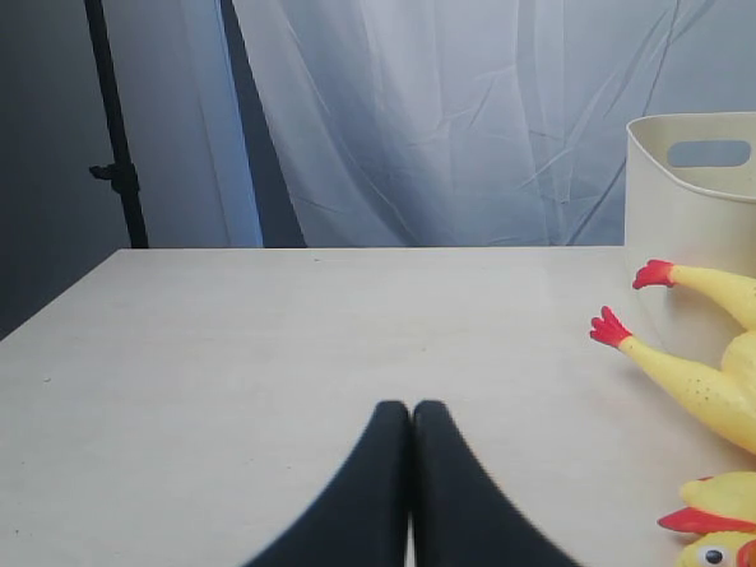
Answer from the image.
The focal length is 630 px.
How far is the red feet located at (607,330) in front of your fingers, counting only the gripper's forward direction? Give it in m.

0.311

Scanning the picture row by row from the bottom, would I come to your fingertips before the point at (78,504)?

no

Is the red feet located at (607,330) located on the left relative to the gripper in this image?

no

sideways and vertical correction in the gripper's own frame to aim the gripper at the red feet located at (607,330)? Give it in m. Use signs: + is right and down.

[0.143, 0.124]

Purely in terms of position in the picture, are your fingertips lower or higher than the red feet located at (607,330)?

lower

